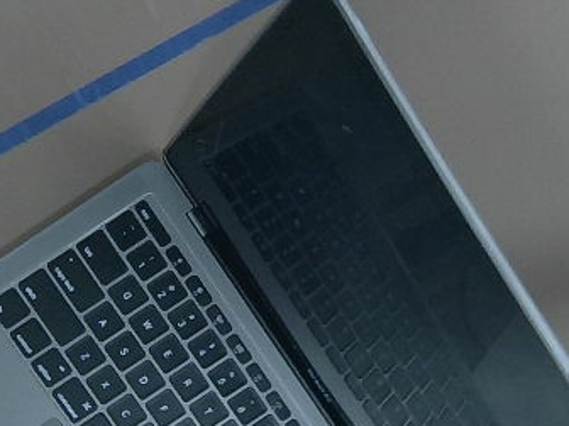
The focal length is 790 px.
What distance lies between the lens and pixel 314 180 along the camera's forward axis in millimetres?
297

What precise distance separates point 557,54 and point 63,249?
284mm

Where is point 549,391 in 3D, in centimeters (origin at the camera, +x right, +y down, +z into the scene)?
(8.4, 5.7, 24.7)

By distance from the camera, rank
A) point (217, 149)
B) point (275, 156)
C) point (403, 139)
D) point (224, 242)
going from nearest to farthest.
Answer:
point (403, 139)
point (275, 156)
point (217, 149)
point (224, 242)

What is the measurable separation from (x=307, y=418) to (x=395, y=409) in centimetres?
7.8

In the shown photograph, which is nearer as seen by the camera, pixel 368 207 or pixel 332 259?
pixel 368 207

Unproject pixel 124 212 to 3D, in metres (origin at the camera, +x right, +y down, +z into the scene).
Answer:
(-0.085, 0.000, 0.417)

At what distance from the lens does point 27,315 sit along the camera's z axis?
0.416 m

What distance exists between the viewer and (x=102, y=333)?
1.370ft

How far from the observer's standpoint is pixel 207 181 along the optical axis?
38.9cm

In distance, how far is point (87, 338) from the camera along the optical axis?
41.7 centimetres

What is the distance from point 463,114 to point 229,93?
0.166 metres

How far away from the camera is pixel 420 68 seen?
0.429m

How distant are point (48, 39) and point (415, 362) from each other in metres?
0.256

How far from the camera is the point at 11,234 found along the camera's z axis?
16.58 inches

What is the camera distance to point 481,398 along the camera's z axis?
0.937 ft

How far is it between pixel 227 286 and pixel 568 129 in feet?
0.664

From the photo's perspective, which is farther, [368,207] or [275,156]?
[275,156]

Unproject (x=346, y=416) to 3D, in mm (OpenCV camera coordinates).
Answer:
(34, 113, 427)

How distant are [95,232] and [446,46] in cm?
21.1

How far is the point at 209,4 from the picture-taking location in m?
0.423

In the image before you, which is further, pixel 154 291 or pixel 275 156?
pixel 154 291

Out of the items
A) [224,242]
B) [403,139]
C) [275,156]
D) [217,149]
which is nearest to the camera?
[403,139]
